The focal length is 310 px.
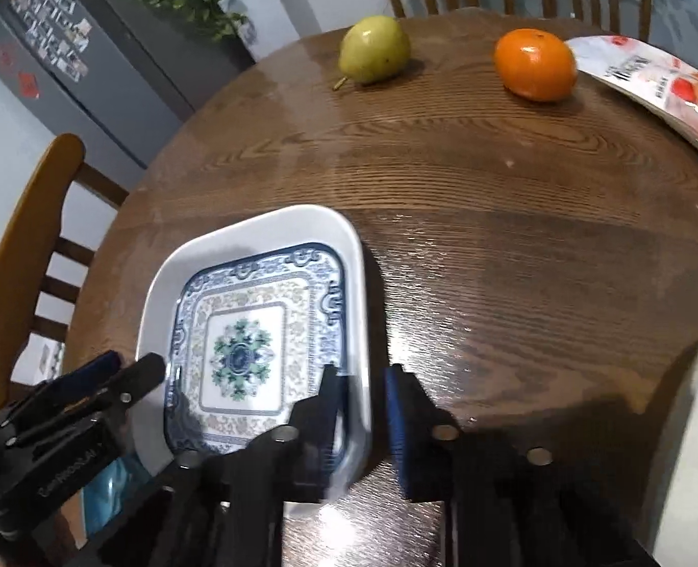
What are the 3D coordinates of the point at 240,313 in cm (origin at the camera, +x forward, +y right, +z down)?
(16.6, -6.0, 1.6)

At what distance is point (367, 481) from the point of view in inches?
4.44

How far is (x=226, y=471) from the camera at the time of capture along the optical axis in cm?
7.1

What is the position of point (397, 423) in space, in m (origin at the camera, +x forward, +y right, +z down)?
(0.087, 0.014, 0.042)

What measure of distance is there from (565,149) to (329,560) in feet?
0.833

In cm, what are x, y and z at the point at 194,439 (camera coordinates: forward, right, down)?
(14.4, -8.7, 8.6)

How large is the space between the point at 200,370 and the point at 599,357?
7.95 inches

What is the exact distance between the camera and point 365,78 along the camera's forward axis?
8.49 inches

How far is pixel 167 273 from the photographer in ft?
0.604

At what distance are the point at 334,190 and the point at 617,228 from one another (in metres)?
0.164

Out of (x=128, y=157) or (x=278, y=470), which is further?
(x=128, y=157)

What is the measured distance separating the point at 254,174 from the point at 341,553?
246mm

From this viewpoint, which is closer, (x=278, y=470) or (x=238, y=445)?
(x=278, y=470)

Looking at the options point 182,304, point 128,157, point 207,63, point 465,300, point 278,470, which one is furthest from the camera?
point 128,157

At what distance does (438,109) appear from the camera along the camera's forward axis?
190 mm

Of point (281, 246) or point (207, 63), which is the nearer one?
point (281, 246)

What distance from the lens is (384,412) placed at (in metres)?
0.124

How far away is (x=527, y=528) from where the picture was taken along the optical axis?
0.044 metres

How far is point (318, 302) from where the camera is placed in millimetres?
152

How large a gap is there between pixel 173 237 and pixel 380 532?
248 mm

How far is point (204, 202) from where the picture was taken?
23.2cm

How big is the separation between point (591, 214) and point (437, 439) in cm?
13.8

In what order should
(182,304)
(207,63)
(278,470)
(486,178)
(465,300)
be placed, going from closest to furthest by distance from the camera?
(278,470), (465,300), (486,178), (182,304), (207,63)
